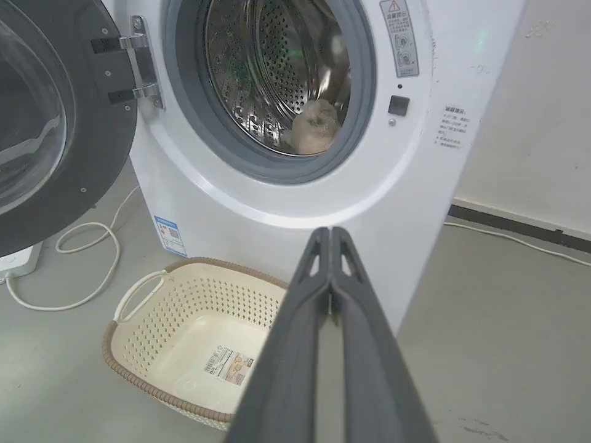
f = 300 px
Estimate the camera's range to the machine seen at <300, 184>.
20.2 in
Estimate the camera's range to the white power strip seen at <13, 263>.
30.7 in
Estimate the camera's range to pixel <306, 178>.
19.5 in
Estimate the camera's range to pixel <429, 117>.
13.3 in
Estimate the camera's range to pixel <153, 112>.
22.1 in
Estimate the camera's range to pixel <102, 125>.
19.3 in
